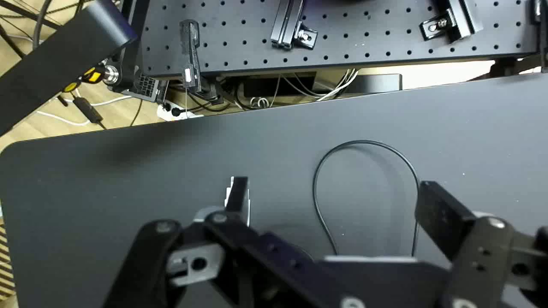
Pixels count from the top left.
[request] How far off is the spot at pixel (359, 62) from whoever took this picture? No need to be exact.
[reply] About 48 centimetres.
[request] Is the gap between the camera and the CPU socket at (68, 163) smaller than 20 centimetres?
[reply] The camera can't see the CPU socket from here.
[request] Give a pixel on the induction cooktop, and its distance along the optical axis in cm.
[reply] I can't spot any induction cooktop.
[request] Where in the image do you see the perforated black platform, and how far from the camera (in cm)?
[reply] (257, 51), 48 centimetres
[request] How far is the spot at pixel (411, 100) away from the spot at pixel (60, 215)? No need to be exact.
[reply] Roughly 61 centimetres.
